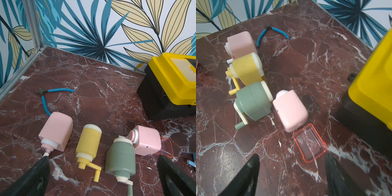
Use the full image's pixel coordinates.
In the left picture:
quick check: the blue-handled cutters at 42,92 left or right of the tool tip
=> Relative to the end effector, the blue-handled cutters at 42,92 falls on the left.
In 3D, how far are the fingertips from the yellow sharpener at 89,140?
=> The yellow sharpener at 89,140 lies roughly 155 millimeters from the fingertips.
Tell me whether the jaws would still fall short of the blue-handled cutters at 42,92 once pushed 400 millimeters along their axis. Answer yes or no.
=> No
